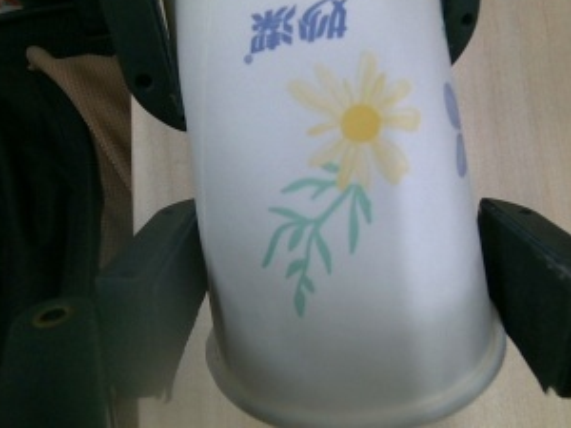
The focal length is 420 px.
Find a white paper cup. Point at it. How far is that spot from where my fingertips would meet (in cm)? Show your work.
Where the fingertips would meet: at (338, 223), depth ≈ 11.2 cm
White paper cup: at (358, 339), depth ≈ 5.6 cm
Forward = object depth − fingertip depth = 5.6 − 11.2 = -5.6 cm
Right of the fingertips ≈ -0.2 cm
Down from the fingertips ≈ 1.3 cm
Distance = √(forward² + right² + down²) = √((-5.6)² + (-0.2)² + 1.3²) = 5.8 cm
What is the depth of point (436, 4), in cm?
6.5
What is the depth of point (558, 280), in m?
0.06
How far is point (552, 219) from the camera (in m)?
0.14
